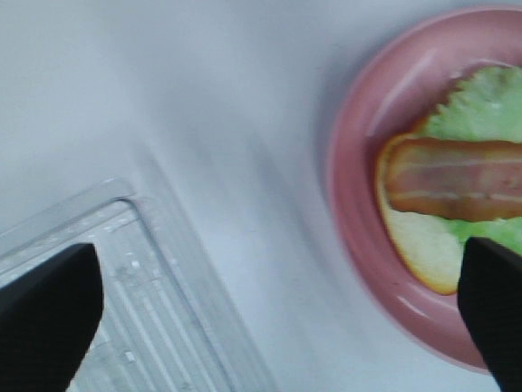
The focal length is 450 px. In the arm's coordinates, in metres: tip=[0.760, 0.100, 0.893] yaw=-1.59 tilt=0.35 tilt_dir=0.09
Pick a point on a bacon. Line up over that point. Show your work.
Bacon: at (484, 181)
Where the gripper would land: (284, 201)
Error right in the image ~ 0.113 m
Error up in the image ~ 0.017 m
Image right, in the arm's axes = (cos(yaw), sin(yaw)) = (cos(-1.59), sin(-1.59)) = (-0.019, -1.000)
Image up, in the arm's axes = (-sin(yaw), cos(yaw)) = (1.000, -0.019)
Move = error right * image right + error up * image up = 0.113 * (-0.019, -1.000) + 0.017 * (1.000, -0.019) = (0.015, -0.113) m
Target = tip + move = (0.760, 0.100) + (0.015, -0.113) = (0.775, -0.013) m
Distance to move = sqrt(0.015**2 + (-0.113)**2) = 0.114 m
Lined up already (within 0.02 m)? 0.114 >= 0.02, so no
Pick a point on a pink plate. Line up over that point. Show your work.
Pink plate: at (410, 76)
Where the gripper would land: (284, 201)
Error right in the image ~ 0.077 m
Error up in the image ~ 0.080 m
Image right, in the arm's axes = (cos(yaw), sin(yaw)) = (cos(-1.59), sin(-1.59)) = (-0.019, -1.000)
Image up, in the arm's axes = (-sin(yaw), cos(yaw)) = (1.000, -0.019)
Move = error right * image right + error up * image up = 0.077 * (-0.019, -1.000) + 0.080 * (1.000, -0.019) = (0.079, -0.079) m
Target = tip + move = (0.760, 0.100) + (0.079, -0.079) = (0.839, 0.021) m
Distance to move = sqrt(0.079**2 + (-0.079)**2) = 0.112 m
Lined up already (within 0.02 m)? 0.112 >= 0.02, so no
